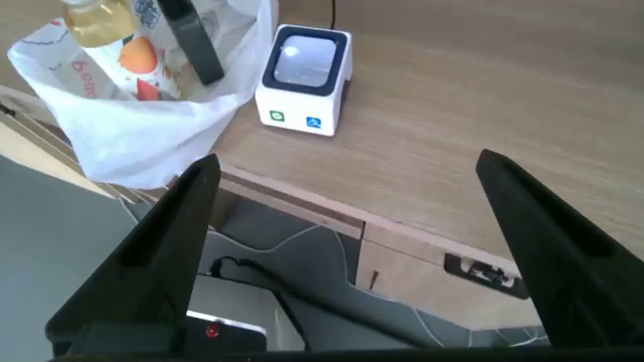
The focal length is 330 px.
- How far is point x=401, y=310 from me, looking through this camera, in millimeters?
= 980
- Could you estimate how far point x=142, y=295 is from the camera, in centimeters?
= 6.9
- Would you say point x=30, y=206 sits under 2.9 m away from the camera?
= Yes.
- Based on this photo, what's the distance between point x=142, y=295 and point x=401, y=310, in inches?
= 40.1
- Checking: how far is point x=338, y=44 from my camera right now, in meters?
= 0.388
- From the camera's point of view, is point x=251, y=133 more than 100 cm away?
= No.
